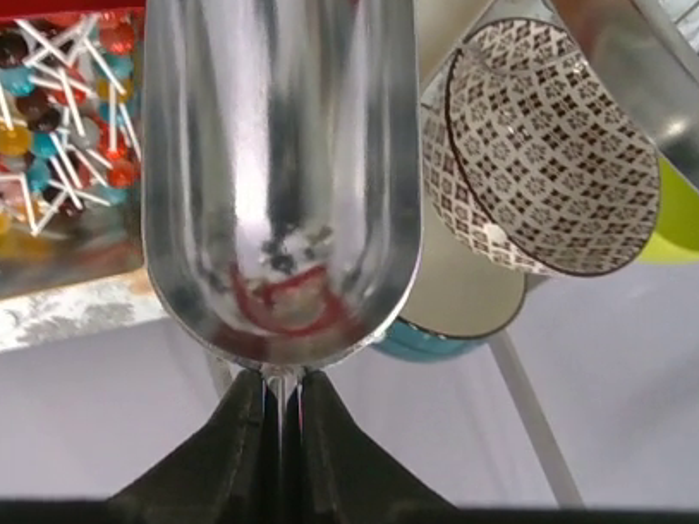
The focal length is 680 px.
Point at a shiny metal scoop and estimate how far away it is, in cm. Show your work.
Location: (282, 229)
Edge pixels: (145, 117), (416, 117)
Apparent size = 416 - 145 = 271 px
Physical size ≈ 5.3 cm
Depth = focal length · physical size / apparent size = 680 · 5.3 / 271 = 13.3 cm
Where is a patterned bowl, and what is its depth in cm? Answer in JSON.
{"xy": [543, 174], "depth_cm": 33.4}
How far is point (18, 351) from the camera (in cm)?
56.2
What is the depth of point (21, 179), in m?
0.308
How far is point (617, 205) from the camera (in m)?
0.307
